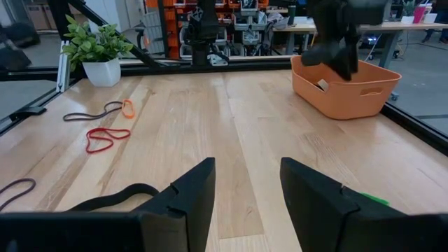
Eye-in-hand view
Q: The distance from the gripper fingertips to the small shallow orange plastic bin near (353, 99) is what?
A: 36.8cm.
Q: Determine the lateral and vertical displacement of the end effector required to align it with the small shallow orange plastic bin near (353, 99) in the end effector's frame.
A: Right 21.6cm / down 3.8cm.
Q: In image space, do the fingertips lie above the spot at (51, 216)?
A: Yes.
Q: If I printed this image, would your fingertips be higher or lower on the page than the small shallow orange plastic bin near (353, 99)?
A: Lower.
